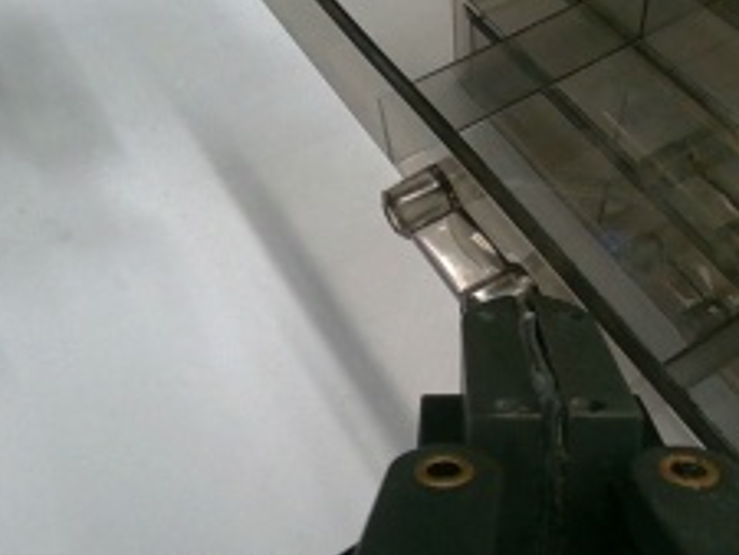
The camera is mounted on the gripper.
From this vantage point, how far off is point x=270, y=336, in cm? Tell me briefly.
Point x=270, y=336 lies at roughly 21.2 cm from the camera.

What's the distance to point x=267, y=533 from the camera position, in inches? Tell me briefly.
The distance from the camera to point x=267, y=533 is 7.1 in.

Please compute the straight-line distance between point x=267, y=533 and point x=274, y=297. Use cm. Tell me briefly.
The estimated distance from point x=274, y=297 to point x=267, y=533 is 7.1 cm.

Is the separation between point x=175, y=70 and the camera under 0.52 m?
yes

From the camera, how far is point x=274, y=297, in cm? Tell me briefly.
The estimated depth of point x=274, y=297 from the camera is 22.0 cm.

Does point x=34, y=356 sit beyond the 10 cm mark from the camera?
yes

